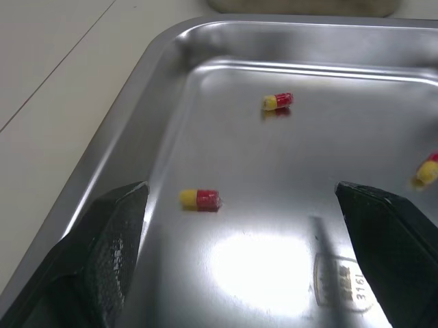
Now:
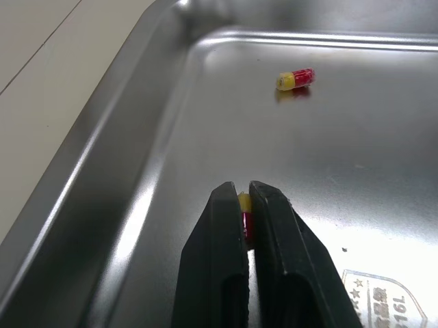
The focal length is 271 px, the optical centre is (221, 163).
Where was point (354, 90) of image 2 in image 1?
[326, 111]
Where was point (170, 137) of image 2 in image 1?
[172, 149]
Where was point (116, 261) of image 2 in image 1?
hidden
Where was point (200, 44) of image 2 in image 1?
[197, 70]
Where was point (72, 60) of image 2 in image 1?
[83, 81]
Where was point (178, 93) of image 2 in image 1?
[179, 111]
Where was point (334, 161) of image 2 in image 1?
[309, 168]
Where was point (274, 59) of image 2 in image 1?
[260, 84]
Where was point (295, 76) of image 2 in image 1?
[277, 99]
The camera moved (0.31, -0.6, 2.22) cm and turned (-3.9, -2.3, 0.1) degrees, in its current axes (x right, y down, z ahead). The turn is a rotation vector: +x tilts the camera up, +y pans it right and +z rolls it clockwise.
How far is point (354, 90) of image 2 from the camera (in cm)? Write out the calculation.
Same point in image 1: (326, 111)
Lens distortion: small
With the camera's turn undone = (326, 111) rotated by (3.9, 2.3, -0.1) degrees = (340, 90)
Disparity in x = 340 - 354 = -14 px
Pixels from centre = 340 - 221 = 119 px
Depth = (focal length · move right - pixels from centre · move ahead) / disparity = (271 · 0.31 - 119 · 2.22) / (-14) = (84.01 - 264.18) / (-14) = -180.17 / (-14) = 12.9 cm
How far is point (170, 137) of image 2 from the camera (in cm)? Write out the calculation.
Same point in image 1: (172, 149)
Lens distortion: small
With the camera's turn undone = (172, 149) rotated by (3.9, 2.3, -0.1) degrees = (183, 131)
Disparity in x = 183 - 170 = 13 px
Pixels from centre = 183 - 221 = -38 px
Depth = (focal length · move right - pixels from centre · move ahead) / disparity = (271 · 0.31 - (-38) · 2.22) / 13 = (84.01 - (-84.36)) / 13 = 168.37 / 13 = 13.0 cm
